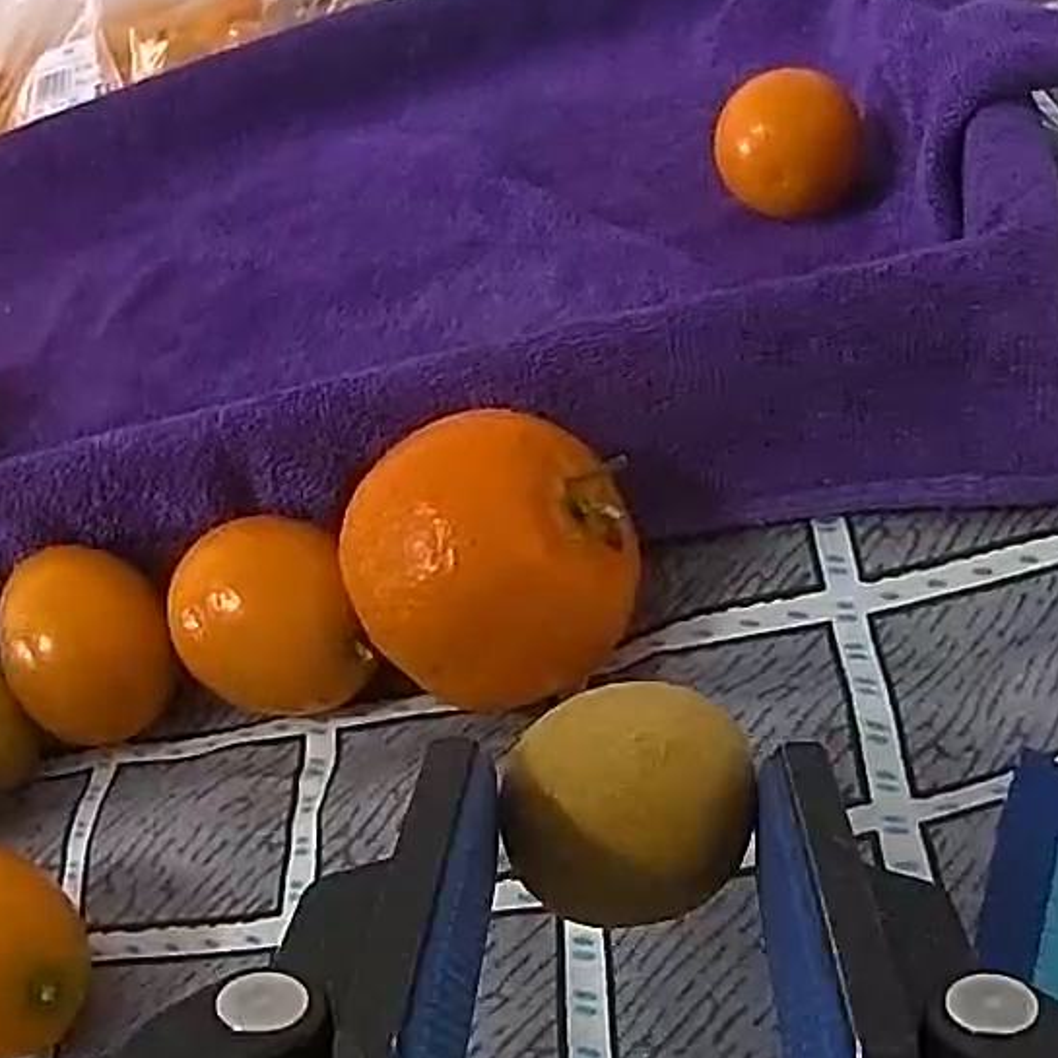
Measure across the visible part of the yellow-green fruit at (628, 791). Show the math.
True size ≈ 2.6 cm
Edge pixels: (628, 682), (628, 925)
Apparent size = 925 - 682 = 243 px
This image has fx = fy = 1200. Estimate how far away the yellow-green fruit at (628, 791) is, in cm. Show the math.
Distance = focal length × true size / apparent size = 1200 × 2.6 / 243 = 12.8 cm
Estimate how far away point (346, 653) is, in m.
0.175
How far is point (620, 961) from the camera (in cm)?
14.0
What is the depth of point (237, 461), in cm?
19.0
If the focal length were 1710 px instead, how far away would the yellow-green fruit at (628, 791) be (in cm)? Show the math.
Distance = focal length × true size / apparent size = 1710 × 2.6 / 243 = 18.3 cm
